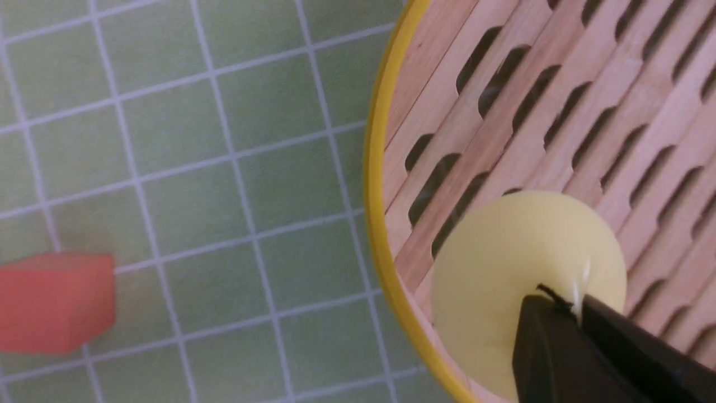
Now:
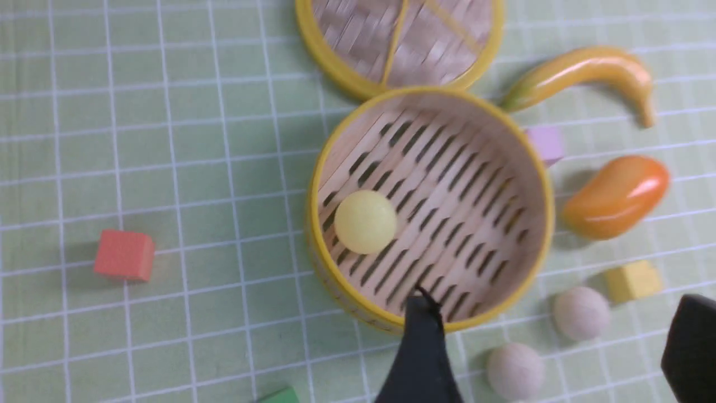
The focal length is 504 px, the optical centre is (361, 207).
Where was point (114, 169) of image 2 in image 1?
[19, 123]
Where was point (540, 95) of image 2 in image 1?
out of view
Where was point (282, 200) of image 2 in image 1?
[327, 146]
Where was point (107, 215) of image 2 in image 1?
[26, 208]
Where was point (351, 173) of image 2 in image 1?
[463, 85]
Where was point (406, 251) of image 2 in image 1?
hidden
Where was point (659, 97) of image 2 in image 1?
out of view
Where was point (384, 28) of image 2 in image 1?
out of view
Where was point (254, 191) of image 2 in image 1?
[270, 137]
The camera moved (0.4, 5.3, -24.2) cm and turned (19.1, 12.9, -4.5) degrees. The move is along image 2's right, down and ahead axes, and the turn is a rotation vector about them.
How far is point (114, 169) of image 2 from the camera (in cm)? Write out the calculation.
Match in image 1: (19, 123)
Lens distortion: small
Corrected for the turn = (19, 123) rotated by (-19.1, -12.9, 4.5) degrees = (-172, 256)
Shift in x = -172 - 114 = -286 px
Pixels from centre = -172 - 361 = -533 px
Depth = (focal length * move right - pixels from centre * move ahead) / shift = (504 * 0.4 - (-533) * (-24.2)) / (-286) = (201.6 - 12898.6) / (-286) = -12697 / (-286) = 44.4 cm
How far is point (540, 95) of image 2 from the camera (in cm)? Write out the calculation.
Match in image 1: out of view, so can't triangulate
Depth by eye ~ 52.4 cm
